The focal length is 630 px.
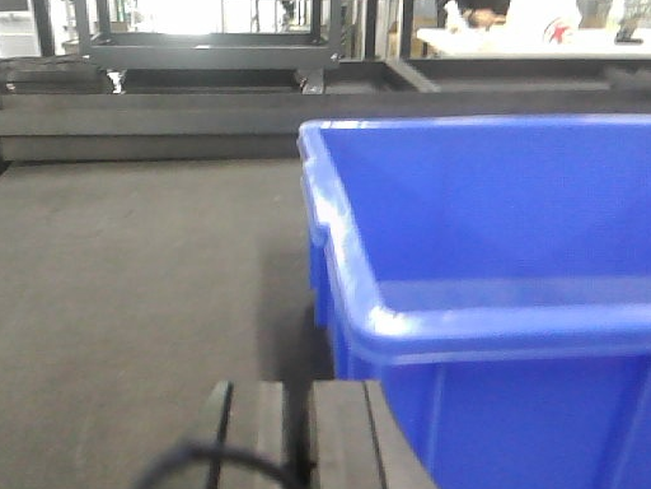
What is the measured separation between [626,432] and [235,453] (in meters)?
0.29

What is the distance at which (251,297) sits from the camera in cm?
64.4

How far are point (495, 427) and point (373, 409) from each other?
0.785 ft

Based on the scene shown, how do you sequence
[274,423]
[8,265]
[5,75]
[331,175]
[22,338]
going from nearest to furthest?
1. [274,423]
2. [331,175]
3. [22,338]
4. [8,265]
5. [5,75]

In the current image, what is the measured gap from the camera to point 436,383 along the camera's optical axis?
30.0 centimetres

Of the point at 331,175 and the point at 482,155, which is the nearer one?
the point at 331,175

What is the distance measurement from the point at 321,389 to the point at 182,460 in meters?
0.03

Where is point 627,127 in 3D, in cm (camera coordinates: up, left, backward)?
(10.7, -27.6, -59.8)

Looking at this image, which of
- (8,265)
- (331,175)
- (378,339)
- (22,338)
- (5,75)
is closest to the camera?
(378,339)

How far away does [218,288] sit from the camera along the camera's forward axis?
2.157 feet

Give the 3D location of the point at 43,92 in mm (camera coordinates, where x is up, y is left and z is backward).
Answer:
(302, 558, -1215)

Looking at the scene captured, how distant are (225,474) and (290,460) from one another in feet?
0.14

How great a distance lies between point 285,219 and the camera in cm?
81.9

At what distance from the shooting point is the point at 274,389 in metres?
0.11

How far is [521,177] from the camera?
621mm

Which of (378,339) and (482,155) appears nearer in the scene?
(378,339)

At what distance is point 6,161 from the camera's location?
0.96 metres

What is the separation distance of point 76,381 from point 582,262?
50.1 centimetres

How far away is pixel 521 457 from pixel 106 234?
22.95 inches

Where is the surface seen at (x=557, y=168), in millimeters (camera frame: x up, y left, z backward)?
(73, -221, -619)

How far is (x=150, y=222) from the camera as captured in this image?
2.634ft

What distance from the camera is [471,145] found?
604 millimetres

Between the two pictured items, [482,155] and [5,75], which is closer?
[482,155]
